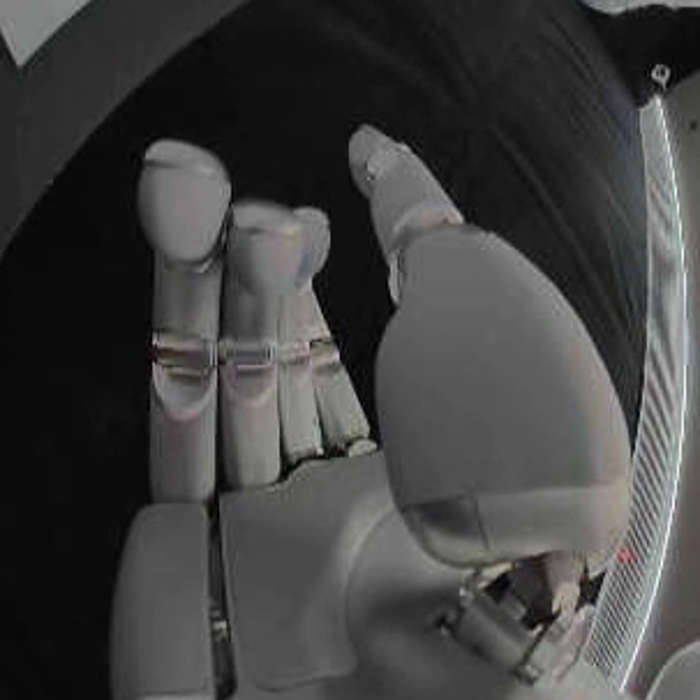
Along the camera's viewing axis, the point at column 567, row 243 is 0.813 metres out.
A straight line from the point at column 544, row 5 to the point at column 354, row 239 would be 1.667 metres long.
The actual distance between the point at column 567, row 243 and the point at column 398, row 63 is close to 0.689 metres.
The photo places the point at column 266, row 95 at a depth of 0.529 metres.
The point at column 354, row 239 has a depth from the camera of 0.582 metres.
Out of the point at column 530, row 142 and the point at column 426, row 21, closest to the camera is the point at column 426, row 21.
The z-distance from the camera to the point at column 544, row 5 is 0.995 metres.
